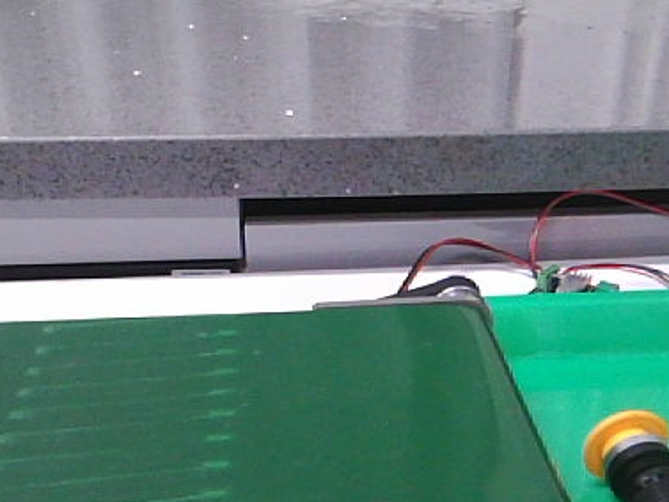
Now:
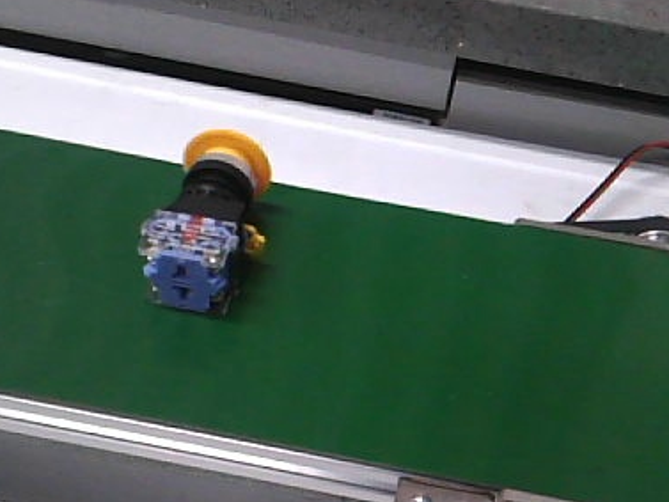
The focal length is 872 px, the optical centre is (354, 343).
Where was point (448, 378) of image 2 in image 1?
[264, 456]
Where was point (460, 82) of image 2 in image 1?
[249, 226]
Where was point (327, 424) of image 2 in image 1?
out of view
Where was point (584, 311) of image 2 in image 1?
[397, 367]
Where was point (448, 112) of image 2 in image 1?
[245, 259]
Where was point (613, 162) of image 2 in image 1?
[410, 267]
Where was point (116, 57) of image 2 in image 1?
out of view
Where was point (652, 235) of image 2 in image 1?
[450, 292]
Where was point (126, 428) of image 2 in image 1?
out of view
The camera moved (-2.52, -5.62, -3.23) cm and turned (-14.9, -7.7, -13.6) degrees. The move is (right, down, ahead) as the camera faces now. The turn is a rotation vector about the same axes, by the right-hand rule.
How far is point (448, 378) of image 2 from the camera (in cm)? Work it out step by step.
Match in image 1: (264, 456)
Lens distortion: small
Without the rotation = (264, 456) rotated by (14.9, 7.7, 13.6) degrees = (384, 219)
Disparity in y = 219 - 378 = -159 px
Pixels from centre = 219 - 343 = -124 px
Depth = (focal length * move down - pixels from centre * move ahead) / disparity = (872 * (-5.62) - (-124) * (-3.23)) / (-159) = (-4900.64 - 400.52) / (-159) = -5301.16 / (-159) = 33.3 cm
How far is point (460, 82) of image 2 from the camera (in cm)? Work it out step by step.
Match in image 1: (249, 226)
Lens distortion: small
Without the rotation = (249, 226) rotated by (14.9, 7.7, 13.6) degrees = (424, -25)
Disparity in y = -25 - 82 = -107 px
Pixels from centre = -25 - 343 = -368 px
Depth = (focal length * move down - pixels from centre * move ahead) / disparity = (872 * (-5.62) - (-368) * (-3.23)) / (-107) = (-4900.64 - 1188.64) / (-107) = -6089.28 / (-107) = 56.9 cm
